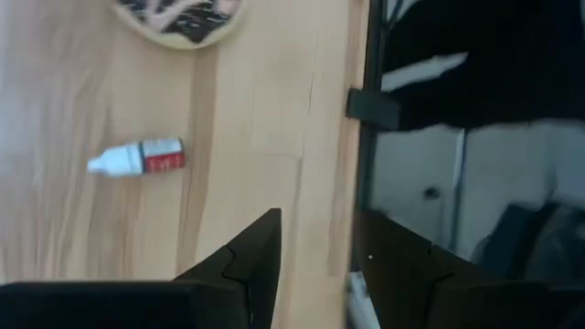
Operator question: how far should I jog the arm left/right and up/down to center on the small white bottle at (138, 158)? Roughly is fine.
102 mm to the left / 1 mm up
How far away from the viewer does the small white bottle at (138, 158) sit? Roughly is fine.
About 172 mm
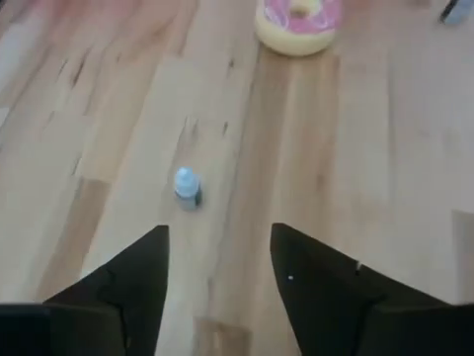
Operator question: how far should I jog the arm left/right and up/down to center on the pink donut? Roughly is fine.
89 mm to the right / 94 mm up
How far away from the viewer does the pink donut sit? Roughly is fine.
About 302 mm
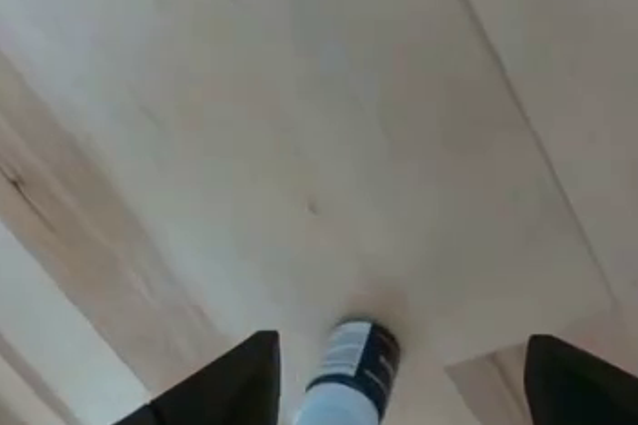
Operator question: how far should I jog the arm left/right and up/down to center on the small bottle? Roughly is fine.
13 mm to the left / 13 mm down
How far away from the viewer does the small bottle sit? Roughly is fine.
About 120 mm
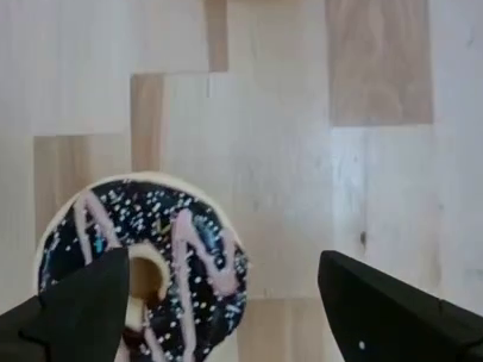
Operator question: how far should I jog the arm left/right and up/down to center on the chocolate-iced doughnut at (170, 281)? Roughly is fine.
18 mm to the left / 20 mm down
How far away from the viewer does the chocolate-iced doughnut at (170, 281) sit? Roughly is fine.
About 138 mm
